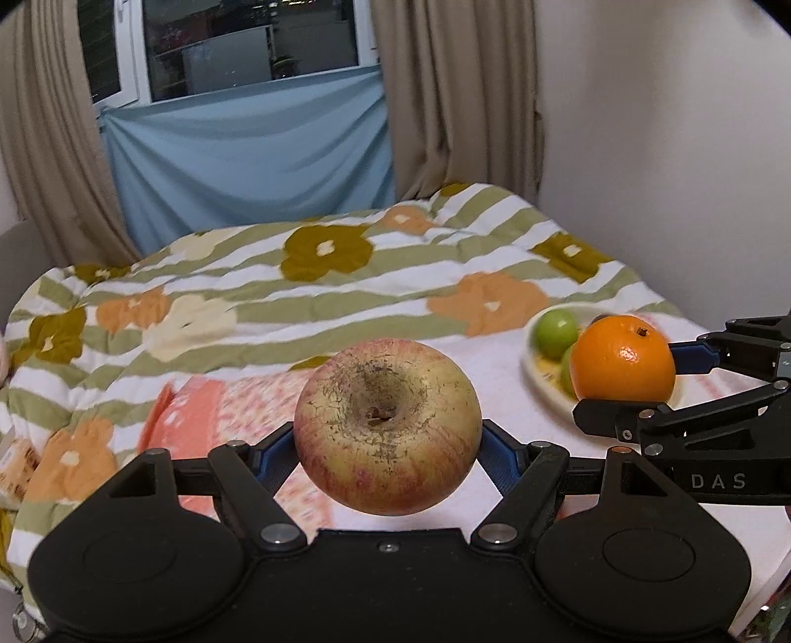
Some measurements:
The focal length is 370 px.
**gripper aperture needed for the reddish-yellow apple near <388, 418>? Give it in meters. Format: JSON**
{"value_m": 0.065}

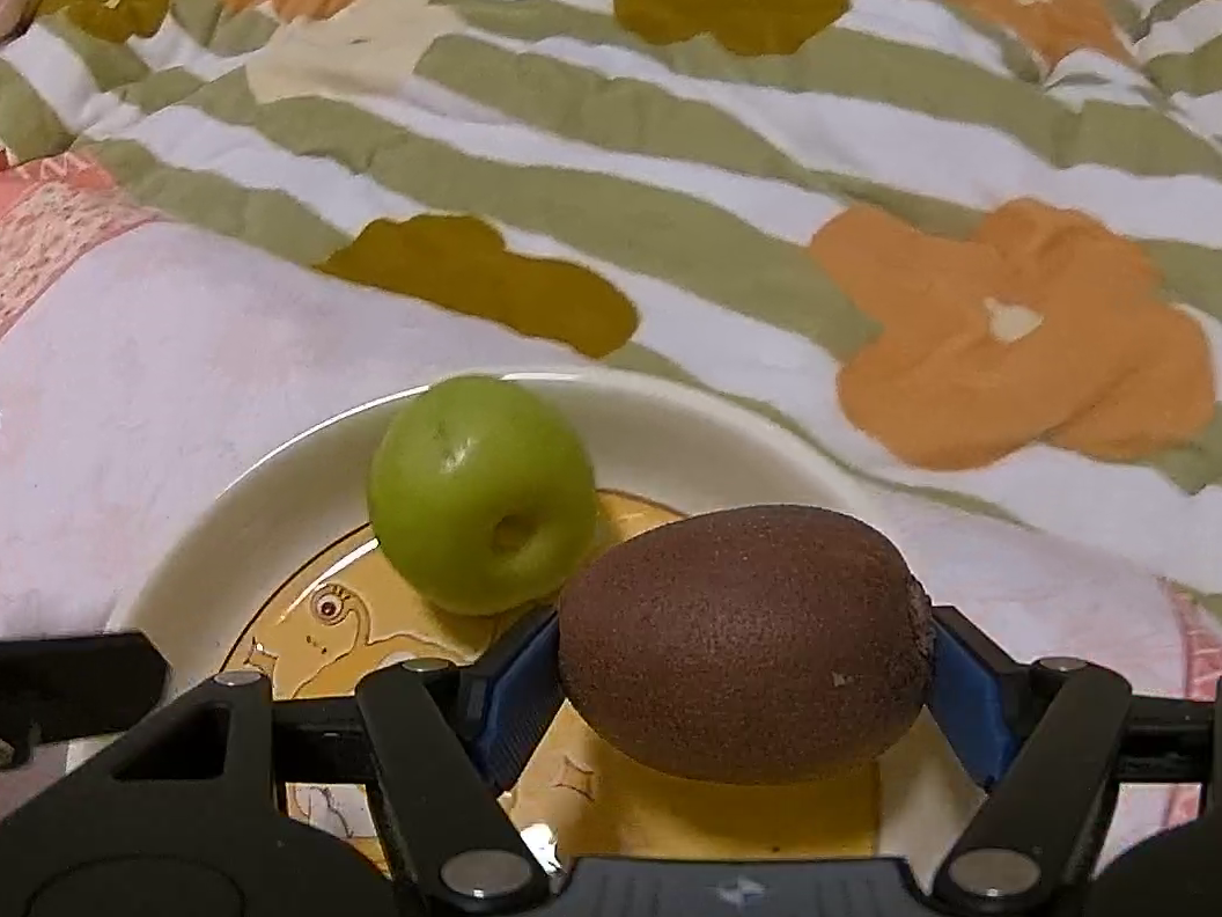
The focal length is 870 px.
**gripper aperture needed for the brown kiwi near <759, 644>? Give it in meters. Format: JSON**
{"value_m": 0.056}

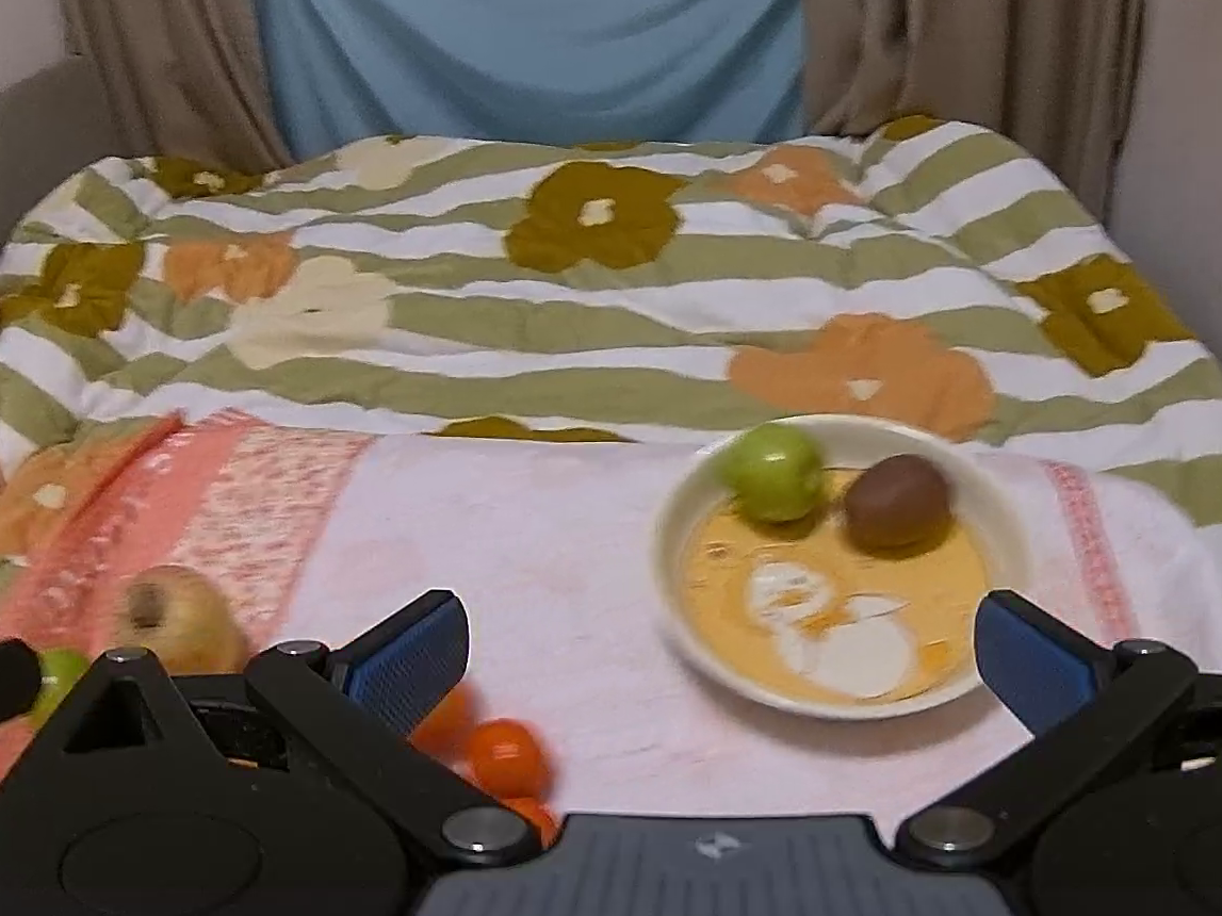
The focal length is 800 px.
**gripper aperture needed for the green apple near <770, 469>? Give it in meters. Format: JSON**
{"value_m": 0.050}

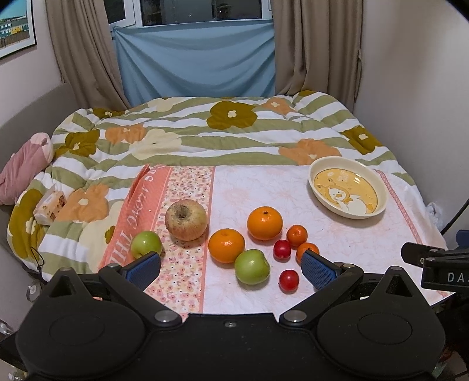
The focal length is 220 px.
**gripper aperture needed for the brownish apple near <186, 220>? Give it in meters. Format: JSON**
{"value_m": 0.071}

